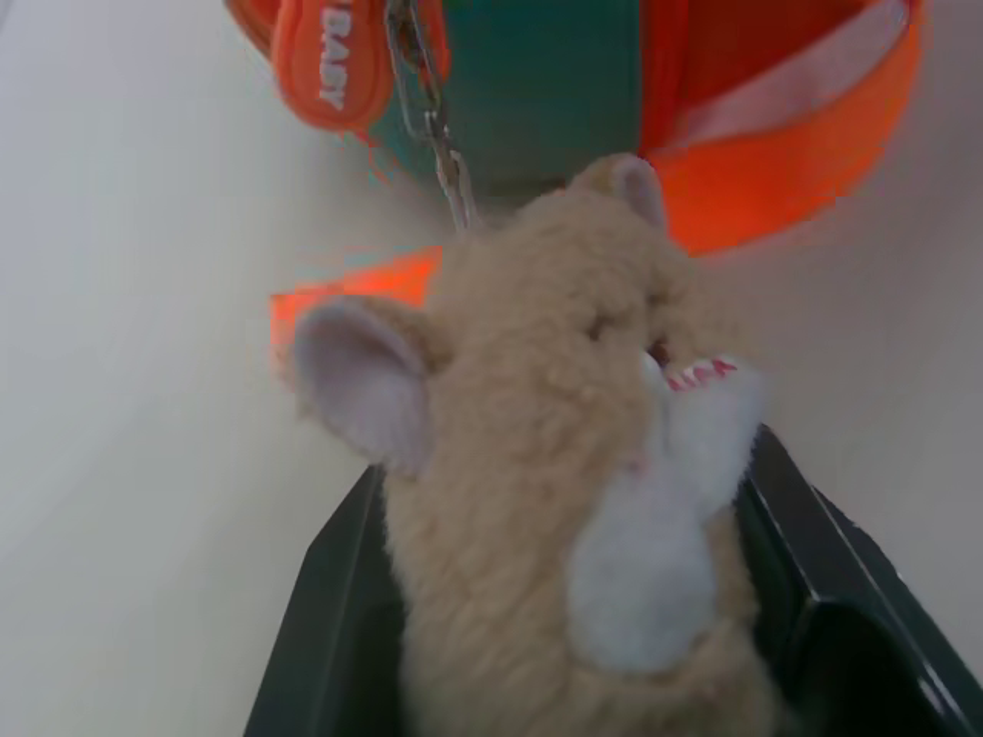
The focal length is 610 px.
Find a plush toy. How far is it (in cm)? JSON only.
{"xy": [584, 505], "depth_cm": 5.9}
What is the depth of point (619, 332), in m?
0.068
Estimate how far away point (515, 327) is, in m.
0.066
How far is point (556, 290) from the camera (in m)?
0.068
